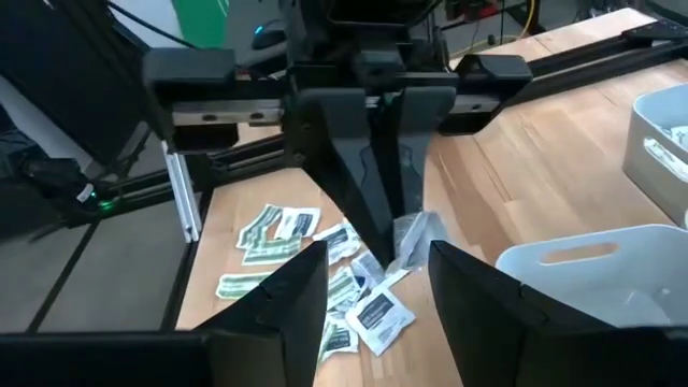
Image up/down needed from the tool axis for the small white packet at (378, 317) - down
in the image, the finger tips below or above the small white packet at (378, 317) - above
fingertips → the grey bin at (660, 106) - 0.401 m
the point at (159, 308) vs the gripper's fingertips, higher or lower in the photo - lower
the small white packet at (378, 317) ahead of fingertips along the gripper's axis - 0.182 m
